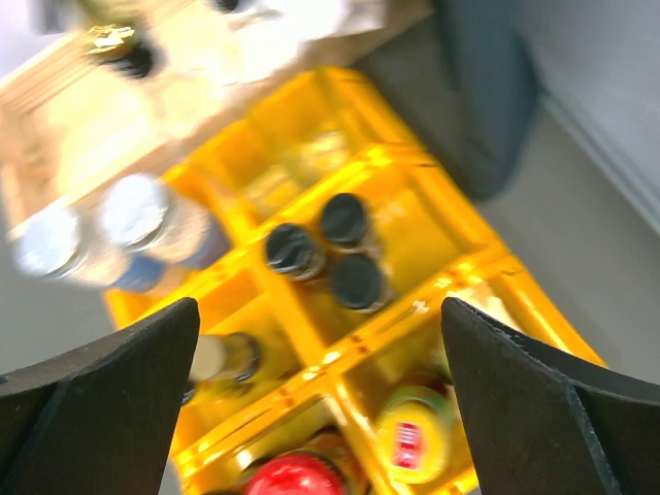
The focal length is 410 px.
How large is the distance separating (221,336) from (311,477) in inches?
4.02

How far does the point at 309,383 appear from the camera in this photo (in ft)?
1.01

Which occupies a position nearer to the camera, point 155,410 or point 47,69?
point 155,410

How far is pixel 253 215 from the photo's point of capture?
36.8cm

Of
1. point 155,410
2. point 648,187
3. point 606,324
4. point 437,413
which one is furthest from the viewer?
point 648,187

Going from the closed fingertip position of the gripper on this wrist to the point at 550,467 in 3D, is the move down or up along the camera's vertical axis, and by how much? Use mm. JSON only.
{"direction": "down", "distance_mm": 22}

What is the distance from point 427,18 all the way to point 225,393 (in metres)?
0.45

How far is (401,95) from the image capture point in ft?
1.43

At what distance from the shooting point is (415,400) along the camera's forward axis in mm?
204

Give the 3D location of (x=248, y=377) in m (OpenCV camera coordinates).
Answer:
(-0.060, 0.093, 0.294)

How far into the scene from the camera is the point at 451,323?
138 millimetres

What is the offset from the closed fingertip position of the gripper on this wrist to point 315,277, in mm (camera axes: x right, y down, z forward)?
(-9, 3, 197)

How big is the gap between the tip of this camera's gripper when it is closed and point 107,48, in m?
0.16

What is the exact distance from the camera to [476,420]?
0.11 metres

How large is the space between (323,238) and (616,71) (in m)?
0.30

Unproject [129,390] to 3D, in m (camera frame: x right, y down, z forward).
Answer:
(-0.048, 0.033, 0.095)

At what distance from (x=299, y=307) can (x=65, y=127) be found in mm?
455

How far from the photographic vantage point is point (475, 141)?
309mm

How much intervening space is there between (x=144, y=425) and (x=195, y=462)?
254mm

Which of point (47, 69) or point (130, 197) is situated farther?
point (47, 69)

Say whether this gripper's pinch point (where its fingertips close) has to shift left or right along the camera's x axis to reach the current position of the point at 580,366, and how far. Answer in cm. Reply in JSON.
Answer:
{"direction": "right", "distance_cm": 5.7}

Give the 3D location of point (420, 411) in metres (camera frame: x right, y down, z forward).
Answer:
(0.042, 0.076, 0.189)

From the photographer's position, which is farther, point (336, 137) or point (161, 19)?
point (161, 19)

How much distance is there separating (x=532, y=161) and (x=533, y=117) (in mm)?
42

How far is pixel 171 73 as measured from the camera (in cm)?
52.0

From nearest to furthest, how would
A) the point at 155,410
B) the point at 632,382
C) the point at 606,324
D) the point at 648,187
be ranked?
the point at 632,382
the point at 155,410
the point at 606,324
the point at 648,187

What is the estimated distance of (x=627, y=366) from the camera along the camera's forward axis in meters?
0.33
